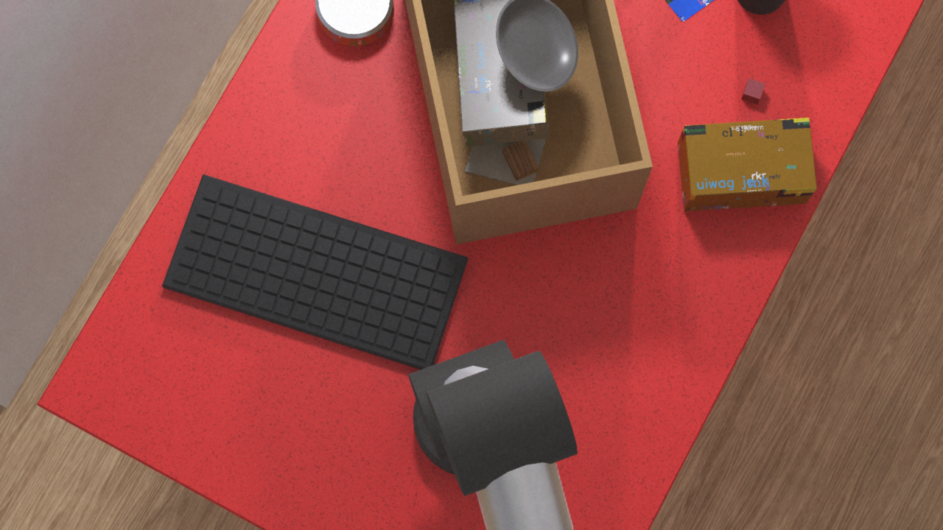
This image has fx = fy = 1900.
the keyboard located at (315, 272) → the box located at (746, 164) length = 0.5 m
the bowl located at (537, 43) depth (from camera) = 2.0 m
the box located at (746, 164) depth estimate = 2.0 m
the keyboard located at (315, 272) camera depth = 2.0 m
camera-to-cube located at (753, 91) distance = 2.1 m
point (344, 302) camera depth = 2.0 m
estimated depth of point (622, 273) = 2.0 m
